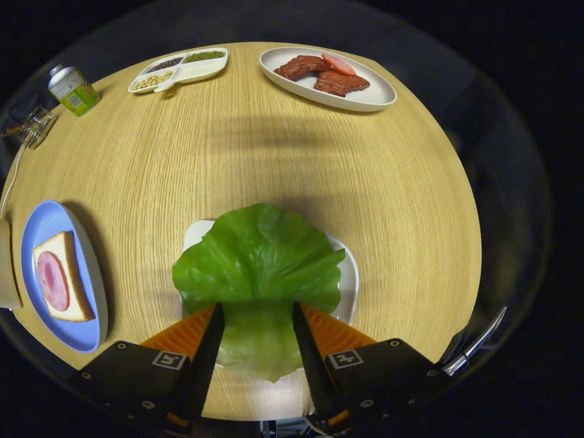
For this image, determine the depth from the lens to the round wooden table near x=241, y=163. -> About 0.166 meters
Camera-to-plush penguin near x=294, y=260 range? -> Not in the image
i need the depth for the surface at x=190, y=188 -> About 0.153 meters
